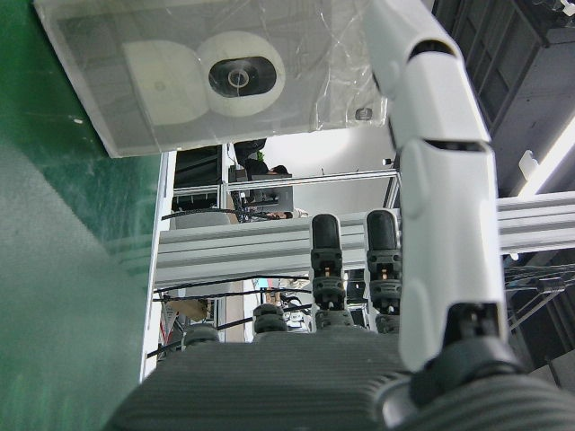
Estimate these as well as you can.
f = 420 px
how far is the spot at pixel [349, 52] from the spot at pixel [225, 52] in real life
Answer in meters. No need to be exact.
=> 0.06 m
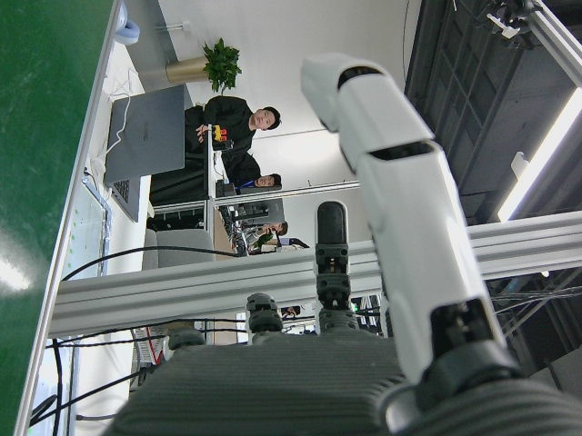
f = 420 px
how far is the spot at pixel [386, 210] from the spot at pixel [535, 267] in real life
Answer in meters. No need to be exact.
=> 0.47 m
